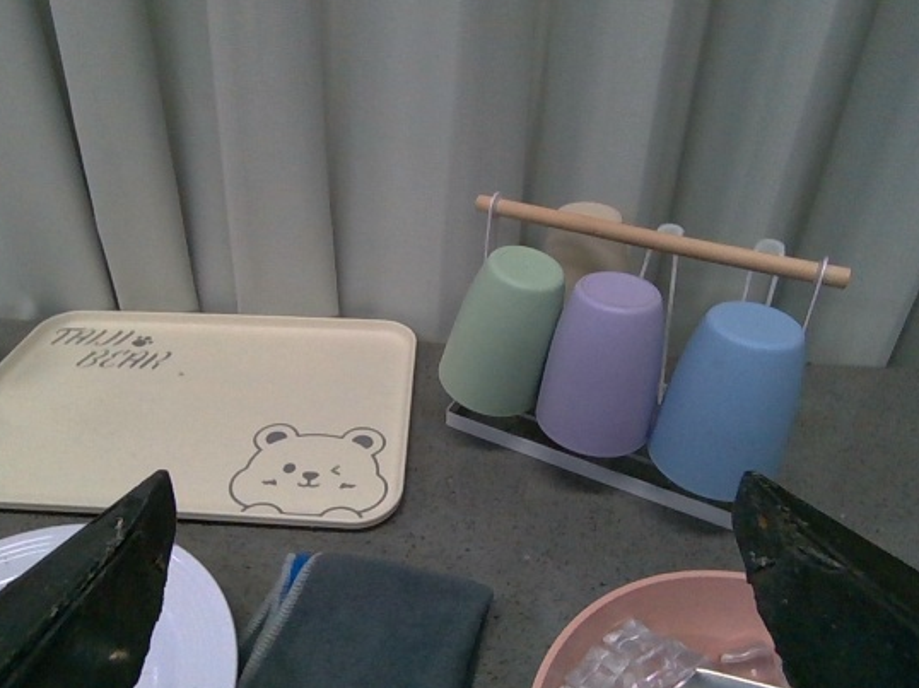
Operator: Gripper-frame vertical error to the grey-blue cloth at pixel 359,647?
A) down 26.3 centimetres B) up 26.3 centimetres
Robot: A
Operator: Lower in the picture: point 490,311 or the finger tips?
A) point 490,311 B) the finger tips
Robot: B
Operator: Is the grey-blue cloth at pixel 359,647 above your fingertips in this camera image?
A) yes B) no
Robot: B
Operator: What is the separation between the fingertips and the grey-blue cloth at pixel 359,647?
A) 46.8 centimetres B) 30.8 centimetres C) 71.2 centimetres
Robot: B
